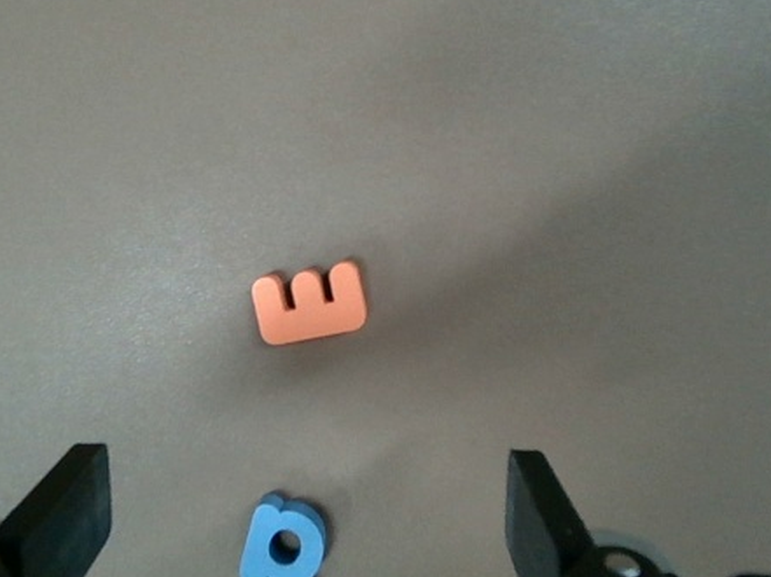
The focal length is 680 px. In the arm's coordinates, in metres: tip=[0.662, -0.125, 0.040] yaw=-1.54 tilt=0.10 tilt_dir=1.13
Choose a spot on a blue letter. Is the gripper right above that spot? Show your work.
Blue letter: at (278, 576)
Going straight down, the gripper lands at: (331, 421)
Gap right in the image ≈ -0.016 m
Gap up in the image ≈ -0.047 m
Image right, in the arm's axes = (cos(yaw), sin(yaw)) = (cos(-1.54), sin(-1.54)) = (0.031, -1.000)
Image up, in the arm's axes = (-sin(yaw), cos(yaw)) = (1.000, 0.031)
Move = gap right · image right + gap up · image up = -0.016 · (0.031, -1.000) + (-0.047) · (1.000, 0.031) = (-0.047, 0.015) m
New position = tip + move = (0.662, -0.125) + (-0.047, 0.015) = (0.615, -0.110) m
Distance to move = √((-0.047)² + 0.015²) = 0.049 m
Lined up (within 0.02 m)? 0.049 ≥ 0.02, so no
